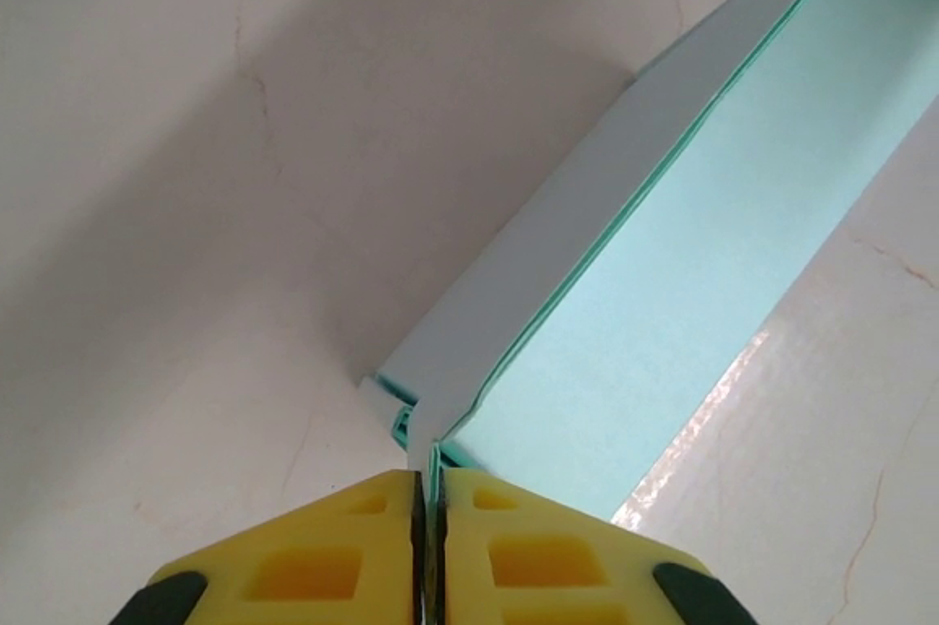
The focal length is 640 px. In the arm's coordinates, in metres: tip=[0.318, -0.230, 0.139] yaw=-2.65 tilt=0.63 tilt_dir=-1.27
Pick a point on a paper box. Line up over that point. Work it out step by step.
Paper box: at (665, 265)
Going straight down, the gripper lands at: (382, 429)
Gap right in the picture ≈ 0.046 m
Gap up in the picture ≈ 0.037 m
Picture right, in the arm's axes = (cos(yaw), sin(yaw)) = (cos(-2.65), sin(-2.65)) = (-0.882, -0.472)
Picture up, in the arm's axes = (-sin(yaw), cos(yaw)) = (0.472, -0.882)
Move = gap right · picture right + gap up · picture up = 0.046 · (-0.882, -0.472) + 0.037 · (0.472, -0.882) = (-0.023, -0.054) m
New position = tip + move = (0.318, -0.230) + (-0.023, -0.054) = (0.295, -0.284) m
Length of the move = √((-0.023)² + (-0.054)²) = 0.059 m
Already lined up (within 0.02 m)? 0.059 ≥ 0.02, so no
